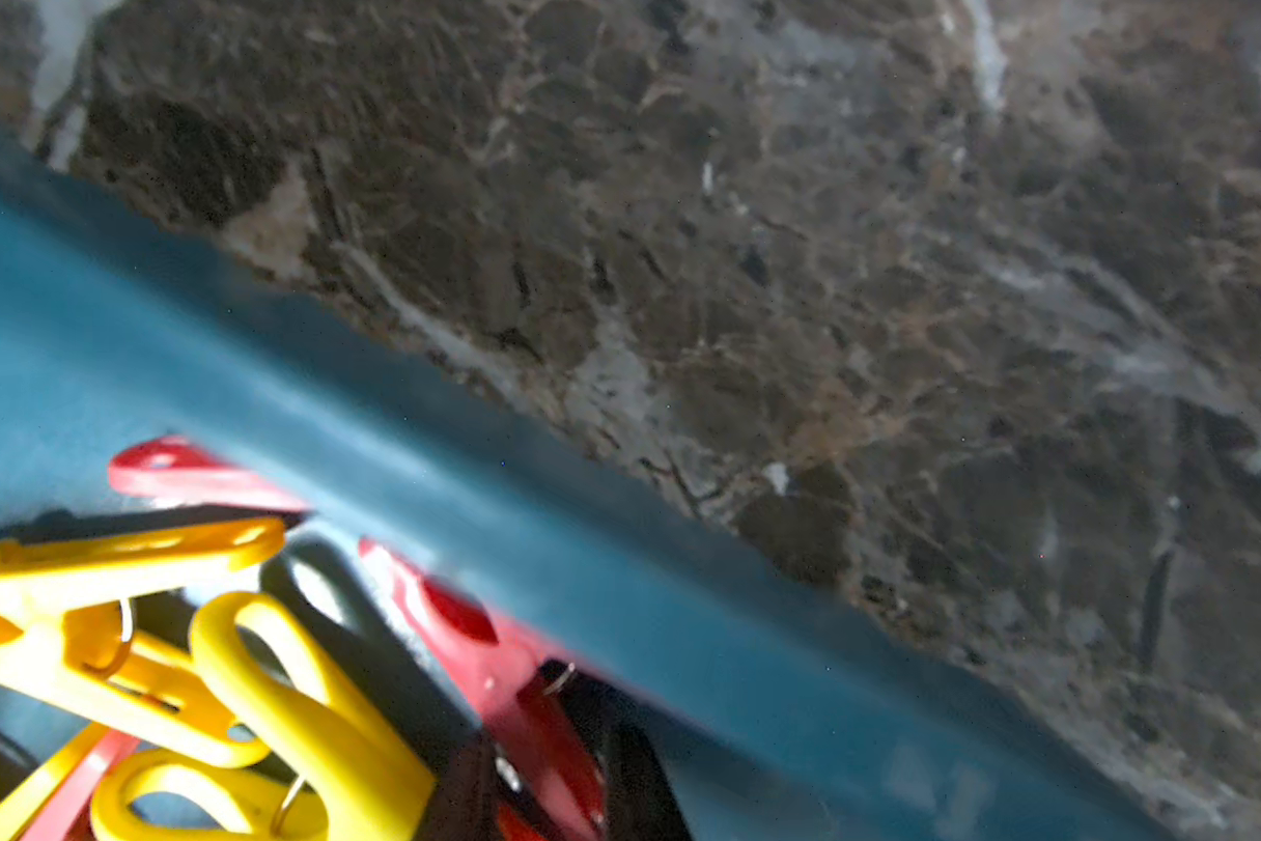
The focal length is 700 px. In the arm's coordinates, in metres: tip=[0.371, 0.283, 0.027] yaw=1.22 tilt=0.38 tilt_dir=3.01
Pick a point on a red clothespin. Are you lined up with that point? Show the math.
Red clothespin: pixel (539, 755)
Going straight down, the gripper lands at: (542, 758)
Error right in the picture ≈ 0.000 m
Error up in the picture ≈ 0.001 m
Picture right, in the arm's axes = (cos(yaw), sin(yaw)) = (cos(1.22), sin(1.22)) = (0.344, 0.939)
Picture up, in the arm's axes = (-sin(yaw), cos(yaw)) = (-0.939, 0.344)
Move = error right * picture right + error up * picture up = 0.000 * (0.344, 0.939) + 0.001 * (-0.939, 0.344) = (-0.001, 0.000) m
Target = tip + move = (0.371, 0.283) + (-0.001, 0.000) = (0.370, 0.283) m
Distance to move = sqrt((-0.001)^2 + 0.000^2) = 0.001 m
Lined up (within 0.02 m)? 0.001 < 0.02, so yes
